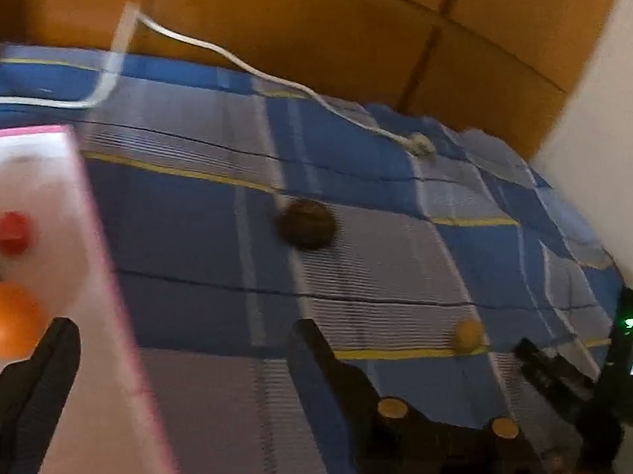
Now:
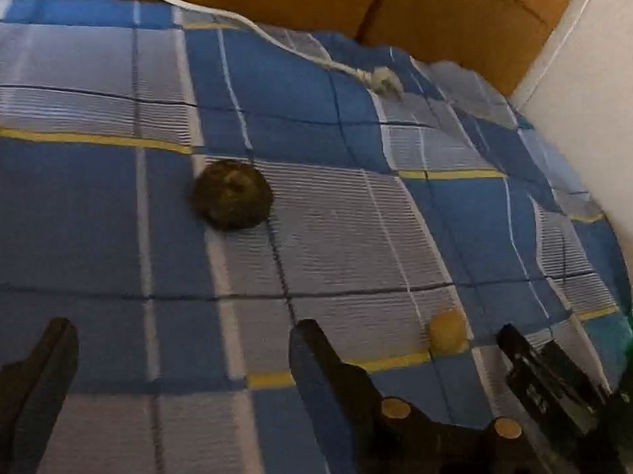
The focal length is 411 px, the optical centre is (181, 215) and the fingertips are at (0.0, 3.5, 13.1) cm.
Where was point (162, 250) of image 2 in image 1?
[256, 258]
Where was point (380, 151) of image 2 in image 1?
[416, 201]
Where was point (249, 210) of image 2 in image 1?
[321, 236]
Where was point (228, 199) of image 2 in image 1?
[306, 226]
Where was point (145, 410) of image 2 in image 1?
[251, 368]
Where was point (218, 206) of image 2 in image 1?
[299, 231]
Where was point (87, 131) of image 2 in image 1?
[195, 169]
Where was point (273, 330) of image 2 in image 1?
[339, 321]
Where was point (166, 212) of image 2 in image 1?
[258, 233]
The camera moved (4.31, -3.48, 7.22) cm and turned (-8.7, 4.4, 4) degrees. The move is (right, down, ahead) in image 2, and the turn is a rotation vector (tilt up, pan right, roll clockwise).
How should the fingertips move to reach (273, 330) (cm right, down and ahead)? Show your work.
Match in image 1: (339, 321)
Lens distortion: large, but it mostly cancels out here
Without the rotation = (339, 321) rotated by (8.7, -4.4, -4) degrees = (305, 245)
Disparity in y = 245 − 330 = -85 px
Pixels from centre = 245 − 215 = 30 px
Depth = (focal length × move down − pixels from centre × move ahead) / disparity = (411 × (-3.48) − 30 × 7.22) / (-85) = (-1430.28 − 216.6) / (-85) = -1646.88 / (-85) = 19.4 cm
Right of the camera ≈ 4.6 cm
Down from the camera ≈ 5.7 cm
Offset = (right, down, depth) − fingertips = (4.6, 5.7, 19.4) − (0.0, 3.5, 13.1) = (4.6, 2.2, 6.3) cm
Between the fingers? no
